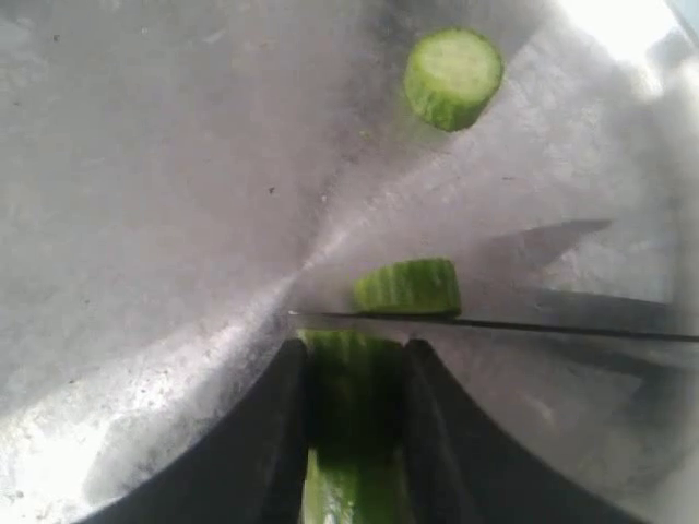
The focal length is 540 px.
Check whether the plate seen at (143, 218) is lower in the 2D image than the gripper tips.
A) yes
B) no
B
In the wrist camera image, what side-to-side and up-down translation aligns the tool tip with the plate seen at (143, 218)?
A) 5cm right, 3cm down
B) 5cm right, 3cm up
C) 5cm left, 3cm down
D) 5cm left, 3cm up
D
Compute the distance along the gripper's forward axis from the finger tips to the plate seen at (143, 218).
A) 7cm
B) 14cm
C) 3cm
C
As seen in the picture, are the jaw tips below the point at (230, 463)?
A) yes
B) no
B
